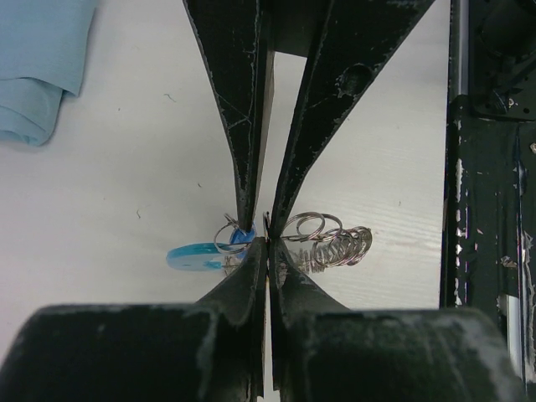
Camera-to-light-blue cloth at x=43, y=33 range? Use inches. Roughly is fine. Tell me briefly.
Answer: 13 inches, roughly.
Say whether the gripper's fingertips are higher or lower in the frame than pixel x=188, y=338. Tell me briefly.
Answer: The gripper's fingertips are higher in the frame.
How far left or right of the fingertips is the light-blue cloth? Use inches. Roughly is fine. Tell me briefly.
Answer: Estimate: 9 inches to the left.
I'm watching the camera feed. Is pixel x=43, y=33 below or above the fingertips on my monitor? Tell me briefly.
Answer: Pixel x=43, y=33 appears above the fingertips in the 2D image.
